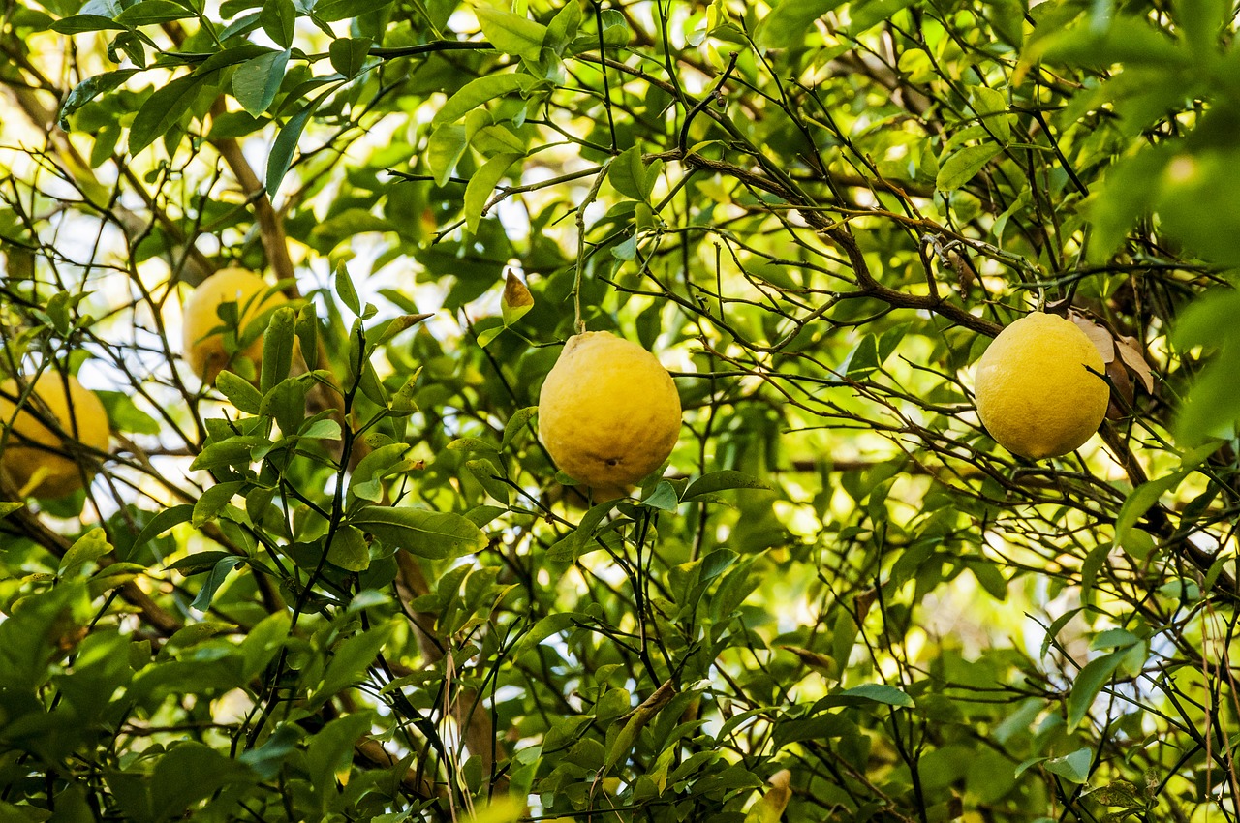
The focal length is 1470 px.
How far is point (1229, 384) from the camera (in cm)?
45.7
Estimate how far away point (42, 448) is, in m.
1.033
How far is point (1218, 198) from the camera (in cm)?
44.8
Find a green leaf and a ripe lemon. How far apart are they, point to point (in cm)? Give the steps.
Green leaf: at (420, 531), depth ~ 74.3 cm
Ripe lemon: at (607, 411), depth ~ 74.2 cm
Gap in the image plane ~ 11.2 cm
Depth gap = 74.3 - 74.2 = 0.1 cm
Total distance = sqrt(gap in the image plane**2 + depth gap**2) = sqrt(11.2**2 + 0.1**2) = 11.2 cm
